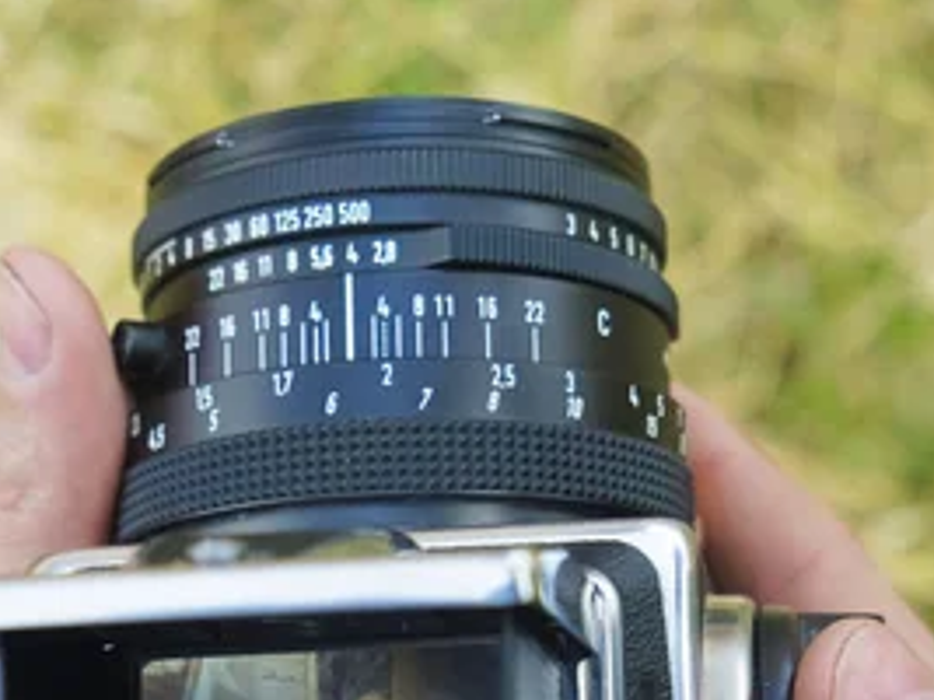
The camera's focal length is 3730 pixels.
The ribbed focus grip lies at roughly 19.5 in from the camera.
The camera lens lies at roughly 19.8 in from the camera.
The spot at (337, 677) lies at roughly 18.4 in from the camera.
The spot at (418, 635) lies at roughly 18.0 in from the camera.
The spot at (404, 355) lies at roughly 19.7 in from the camera.
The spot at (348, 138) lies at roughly 20.0 in from the camera.
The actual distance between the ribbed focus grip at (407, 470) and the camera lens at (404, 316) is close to 0.9 in.
